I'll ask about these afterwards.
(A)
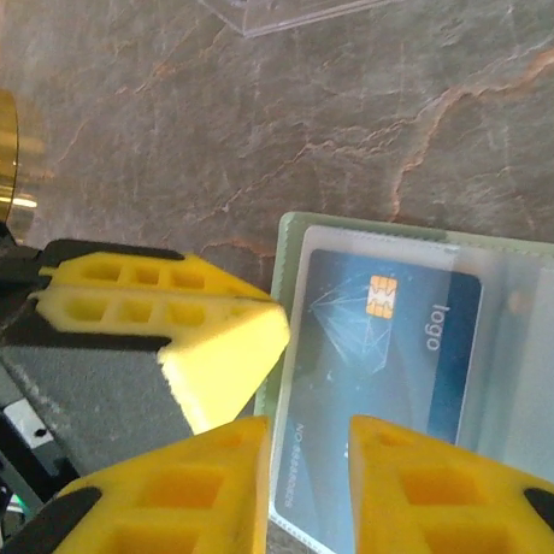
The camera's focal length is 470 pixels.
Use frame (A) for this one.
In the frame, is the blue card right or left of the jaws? right
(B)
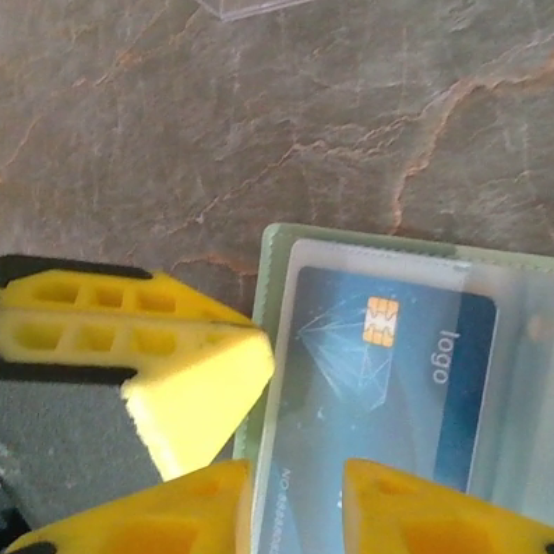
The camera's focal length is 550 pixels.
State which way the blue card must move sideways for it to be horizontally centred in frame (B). left
